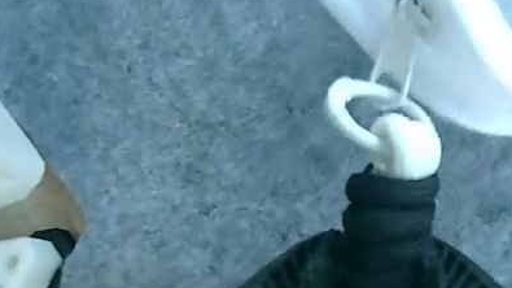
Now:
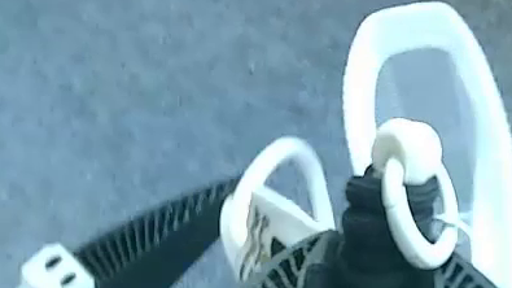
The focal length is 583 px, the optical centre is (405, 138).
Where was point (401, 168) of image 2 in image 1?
moved
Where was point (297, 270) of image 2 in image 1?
on the gripper
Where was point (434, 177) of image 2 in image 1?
moved
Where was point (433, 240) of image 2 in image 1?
moved
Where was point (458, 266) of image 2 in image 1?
on the gripper
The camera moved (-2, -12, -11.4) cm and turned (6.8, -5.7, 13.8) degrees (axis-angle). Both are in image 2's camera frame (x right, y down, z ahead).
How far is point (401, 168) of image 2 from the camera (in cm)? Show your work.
Same point in image 1: it moved, so can't triangulate
Depth ~ 12.3 cm
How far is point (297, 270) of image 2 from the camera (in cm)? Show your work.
Same point in image 1: it moves with the camera, so can't triangulate
Depth ~ 12.3 cm
